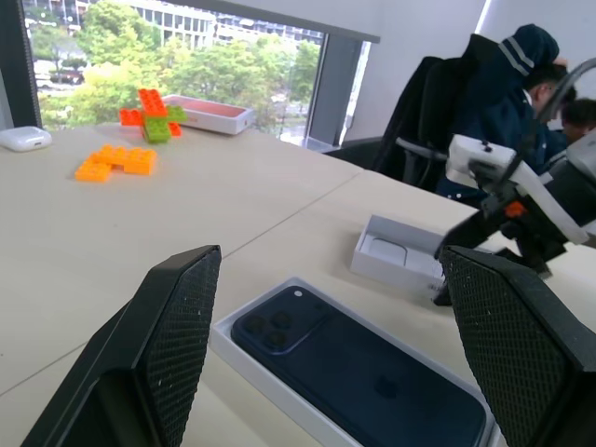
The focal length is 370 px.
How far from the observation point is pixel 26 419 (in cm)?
19.2

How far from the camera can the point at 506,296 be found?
0.241 feet

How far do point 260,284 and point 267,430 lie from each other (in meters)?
0.131

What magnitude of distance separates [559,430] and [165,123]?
0.600 m

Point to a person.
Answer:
(517,89)

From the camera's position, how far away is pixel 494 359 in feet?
0.251

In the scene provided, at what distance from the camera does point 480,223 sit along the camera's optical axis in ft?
1.004

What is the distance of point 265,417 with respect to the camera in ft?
0.707

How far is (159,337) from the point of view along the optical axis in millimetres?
64

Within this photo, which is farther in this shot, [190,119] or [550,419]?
[190,119]

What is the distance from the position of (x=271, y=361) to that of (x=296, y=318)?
4.5 centimetres

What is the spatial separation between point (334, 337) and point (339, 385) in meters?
0.040

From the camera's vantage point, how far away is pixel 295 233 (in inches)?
16.08

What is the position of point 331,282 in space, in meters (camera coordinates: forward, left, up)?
(0.341, -0.030, -0.051)

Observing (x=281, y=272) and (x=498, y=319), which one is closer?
(x=498, y=319)

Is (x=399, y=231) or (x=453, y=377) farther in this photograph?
(x=399, y=231)

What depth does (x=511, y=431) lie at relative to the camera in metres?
0.070

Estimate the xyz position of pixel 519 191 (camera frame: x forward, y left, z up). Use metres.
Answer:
(0.268, -0.161, 0.026)
